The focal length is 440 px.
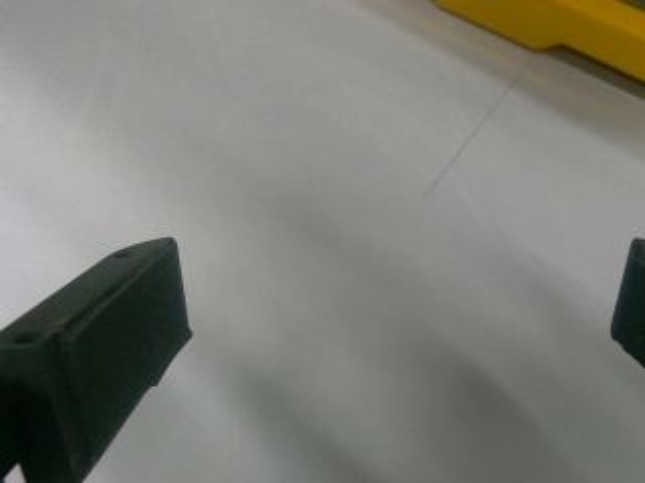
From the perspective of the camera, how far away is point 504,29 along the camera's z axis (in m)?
0.178

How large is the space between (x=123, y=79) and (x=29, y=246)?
0.072 m

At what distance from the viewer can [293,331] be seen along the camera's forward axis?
123 mm

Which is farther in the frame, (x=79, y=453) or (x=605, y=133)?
(x=605, y=133)

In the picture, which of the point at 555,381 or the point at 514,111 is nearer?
the point at 555,381

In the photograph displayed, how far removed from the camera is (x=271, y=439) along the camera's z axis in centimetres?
11.0

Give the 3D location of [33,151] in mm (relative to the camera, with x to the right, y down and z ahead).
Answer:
(-95, -30, 153)

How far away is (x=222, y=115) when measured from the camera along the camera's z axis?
0.531 ft

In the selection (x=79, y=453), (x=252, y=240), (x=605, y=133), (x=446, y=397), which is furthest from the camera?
(x=605, y=133)

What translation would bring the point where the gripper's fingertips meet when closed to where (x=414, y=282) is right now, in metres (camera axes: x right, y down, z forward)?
(0.009, 0.004, 0.019)

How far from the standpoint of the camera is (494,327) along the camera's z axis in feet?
0.405

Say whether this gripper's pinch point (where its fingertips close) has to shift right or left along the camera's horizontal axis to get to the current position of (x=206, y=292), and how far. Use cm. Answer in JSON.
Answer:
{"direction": "left", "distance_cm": 5.2}

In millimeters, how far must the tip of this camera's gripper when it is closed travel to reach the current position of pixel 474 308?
32

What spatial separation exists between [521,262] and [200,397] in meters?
0.101

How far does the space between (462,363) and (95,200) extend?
12.2 cm

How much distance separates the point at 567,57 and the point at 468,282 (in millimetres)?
119

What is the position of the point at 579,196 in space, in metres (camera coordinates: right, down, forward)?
(0.090, -0.016, 0.145)

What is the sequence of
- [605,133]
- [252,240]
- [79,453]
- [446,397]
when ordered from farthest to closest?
[605,133] > [252,240] > [446,397] > [79,453]

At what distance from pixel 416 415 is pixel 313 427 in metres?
0.027

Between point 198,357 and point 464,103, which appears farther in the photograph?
point 464,103

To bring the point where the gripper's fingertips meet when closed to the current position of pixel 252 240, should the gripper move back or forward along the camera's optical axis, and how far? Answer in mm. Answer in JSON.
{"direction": "forward", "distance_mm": 26}

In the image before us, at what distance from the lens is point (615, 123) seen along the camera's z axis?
0.527ft

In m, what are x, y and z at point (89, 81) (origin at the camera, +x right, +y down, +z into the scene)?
(-0.086, -0.059, 0.169)

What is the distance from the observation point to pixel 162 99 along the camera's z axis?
16.5 centimetres

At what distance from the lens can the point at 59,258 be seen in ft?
0.440

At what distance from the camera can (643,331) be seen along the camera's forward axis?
76mm

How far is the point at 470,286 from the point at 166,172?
4.14 inches
